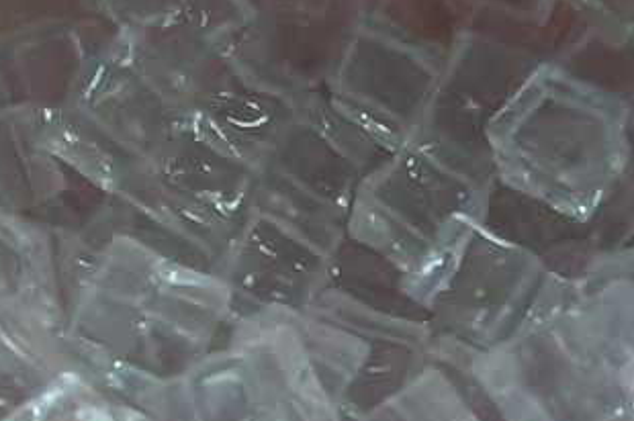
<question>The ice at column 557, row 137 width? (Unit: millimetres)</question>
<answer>That'd be about 27 millimetres.</answer>
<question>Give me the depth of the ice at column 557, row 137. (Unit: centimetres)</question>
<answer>Estimated at 19.3 centimetres.</answer>
